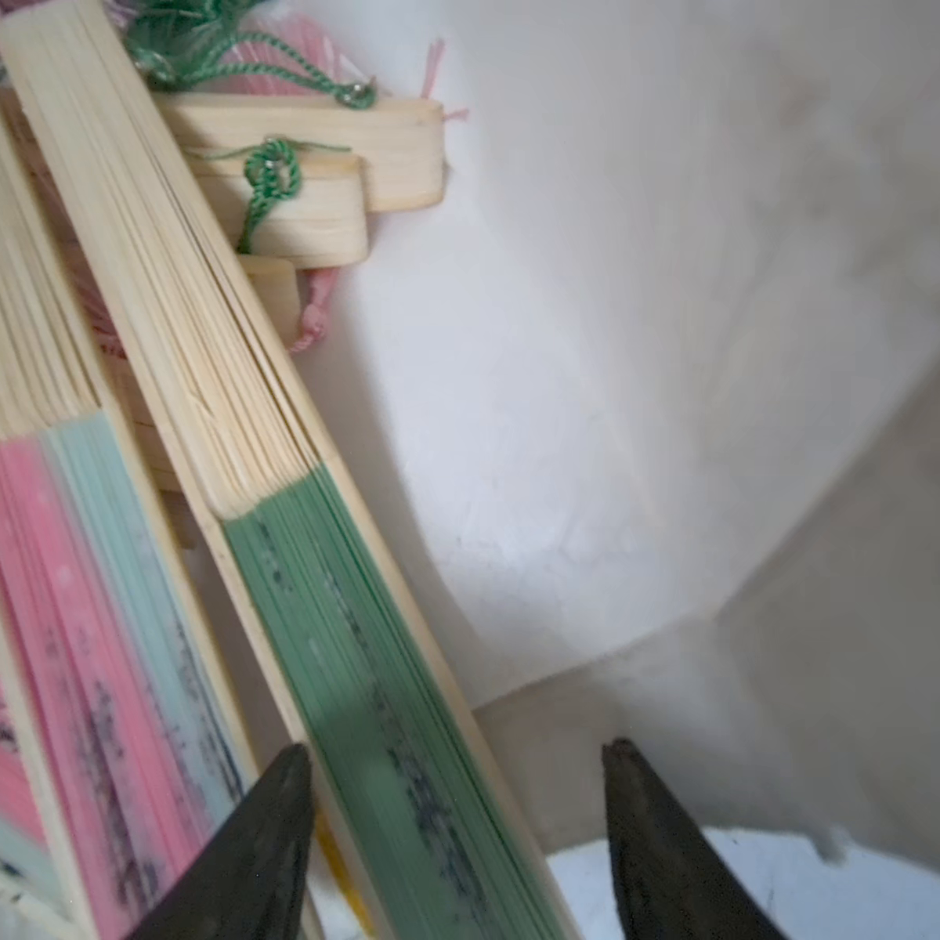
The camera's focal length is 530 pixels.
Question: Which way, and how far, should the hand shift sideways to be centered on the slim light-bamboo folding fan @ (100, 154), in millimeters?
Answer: 83 millimeters to the left

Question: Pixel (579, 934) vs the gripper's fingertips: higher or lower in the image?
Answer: lower

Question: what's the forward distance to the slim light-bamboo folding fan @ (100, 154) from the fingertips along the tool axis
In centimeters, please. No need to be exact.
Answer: 7 centimeters

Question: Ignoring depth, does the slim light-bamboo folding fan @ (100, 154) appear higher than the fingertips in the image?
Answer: yes

